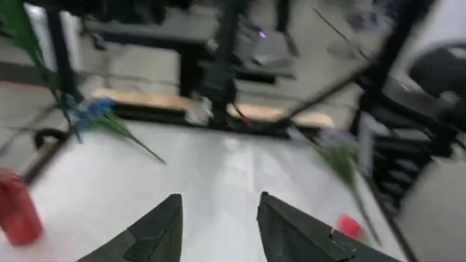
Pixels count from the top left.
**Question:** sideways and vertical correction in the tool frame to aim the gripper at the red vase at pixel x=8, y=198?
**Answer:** It's 11.2 in to the left and 5.4 in down.

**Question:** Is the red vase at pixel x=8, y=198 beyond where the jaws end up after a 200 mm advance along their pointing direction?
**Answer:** yep

